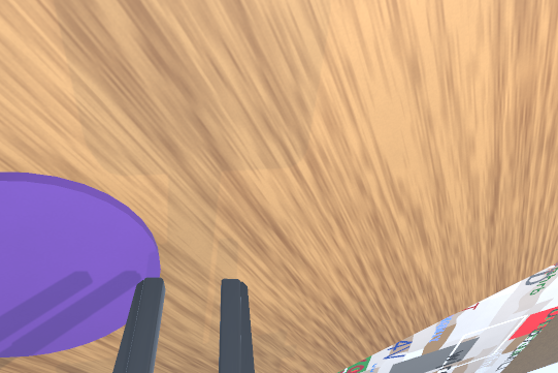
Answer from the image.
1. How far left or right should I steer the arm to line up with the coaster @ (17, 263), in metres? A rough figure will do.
left by 0.06
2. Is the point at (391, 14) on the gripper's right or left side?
right
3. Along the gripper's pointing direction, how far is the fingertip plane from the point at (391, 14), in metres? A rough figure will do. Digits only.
0.05
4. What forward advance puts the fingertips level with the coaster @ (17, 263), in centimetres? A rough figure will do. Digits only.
1
